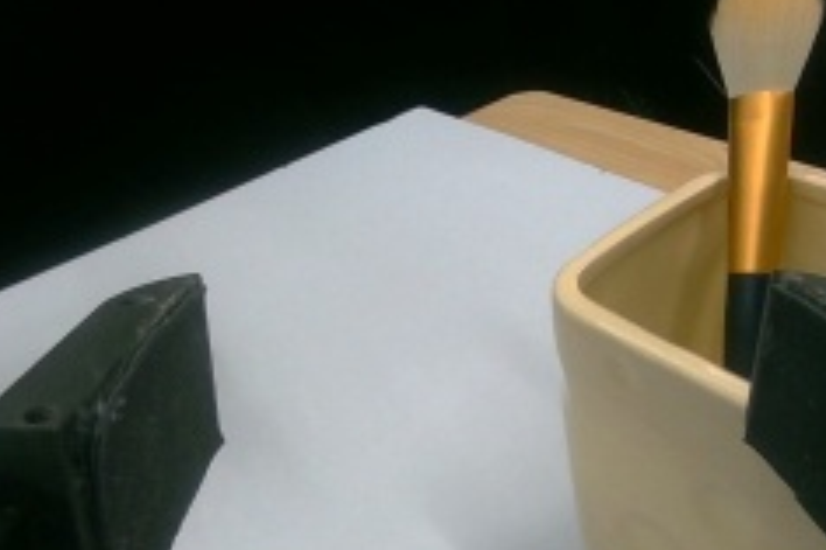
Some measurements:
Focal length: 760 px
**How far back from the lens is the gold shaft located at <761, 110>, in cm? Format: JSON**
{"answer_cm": 19.4}

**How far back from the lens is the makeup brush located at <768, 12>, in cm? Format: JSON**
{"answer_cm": 19.2}

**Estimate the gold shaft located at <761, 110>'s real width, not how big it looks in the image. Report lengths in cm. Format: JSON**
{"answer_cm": 1.5}

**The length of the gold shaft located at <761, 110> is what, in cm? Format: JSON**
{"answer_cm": 4.6}

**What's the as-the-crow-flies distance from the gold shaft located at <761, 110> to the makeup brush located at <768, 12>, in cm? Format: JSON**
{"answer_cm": 2.5}

